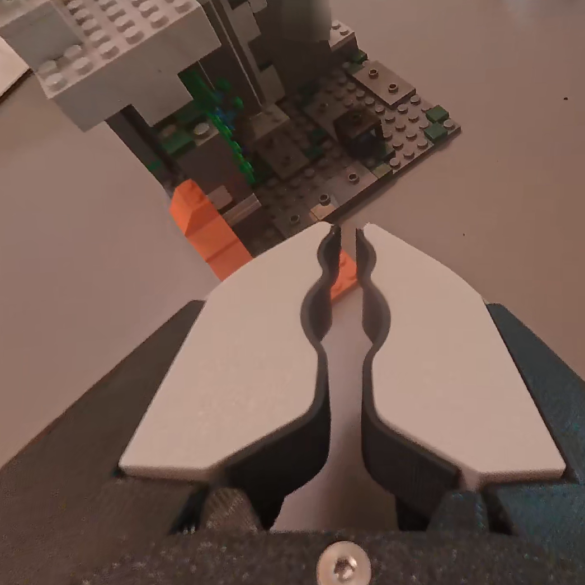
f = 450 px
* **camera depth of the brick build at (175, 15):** 12.7 centimetres
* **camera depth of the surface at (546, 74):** 19.6 centimetres
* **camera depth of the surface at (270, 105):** 23.5 centimetres
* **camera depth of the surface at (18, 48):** 12.8 centimetres
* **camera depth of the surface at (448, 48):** 22.3 centimetres
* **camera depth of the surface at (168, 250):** 22.1 centimetres
